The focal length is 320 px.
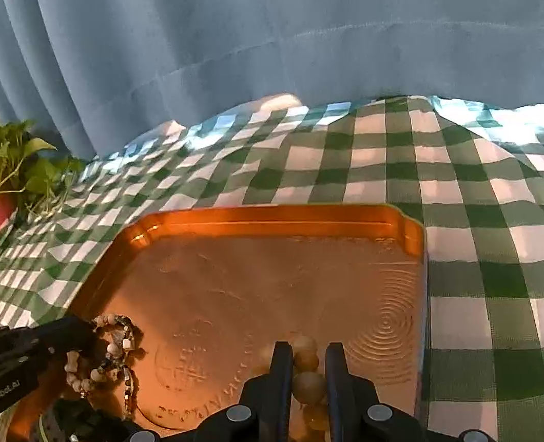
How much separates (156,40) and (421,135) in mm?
379

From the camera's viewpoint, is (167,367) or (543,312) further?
(167,367)

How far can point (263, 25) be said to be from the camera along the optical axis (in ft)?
1.22

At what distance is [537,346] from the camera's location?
0.325 ft

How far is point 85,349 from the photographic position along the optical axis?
0.604 feet

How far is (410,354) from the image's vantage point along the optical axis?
0.12 metres

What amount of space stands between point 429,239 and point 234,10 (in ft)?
1.27

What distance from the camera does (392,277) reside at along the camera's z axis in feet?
0.54

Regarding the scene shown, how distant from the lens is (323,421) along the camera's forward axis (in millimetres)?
96

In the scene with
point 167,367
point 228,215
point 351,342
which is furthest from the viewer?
point 228,215

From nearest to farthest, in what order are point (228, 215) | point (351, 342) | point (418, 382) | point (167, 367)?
point (418, 382), point (351, 342), point (167, 367), point (228, 215)

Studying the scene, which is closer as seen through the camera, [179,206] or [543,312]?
[543,312]

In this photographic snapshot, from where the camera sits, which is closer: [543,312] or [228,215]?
[543,312]

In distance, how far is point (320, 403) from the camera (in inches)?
3.85

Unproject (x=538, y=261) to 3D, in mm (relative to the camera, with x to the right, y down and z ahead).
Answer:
(152, 17, 133)

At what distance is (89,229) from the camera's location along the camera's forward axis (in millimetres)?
350

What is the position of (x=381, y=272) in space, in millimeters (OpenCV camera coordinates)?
(62, 28, 170)

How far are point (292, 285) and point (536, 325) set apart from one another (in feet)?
0.46

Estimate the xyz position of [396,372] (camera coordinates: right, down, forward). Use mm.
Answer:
(55, 66, 120)

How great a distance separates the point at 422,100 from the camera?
302mm

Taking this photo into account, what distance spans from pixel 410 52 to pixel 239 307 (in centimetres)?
29.7

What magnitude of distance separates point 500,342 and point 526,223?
0.310 ft

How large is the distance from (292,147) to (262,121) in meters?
0.16
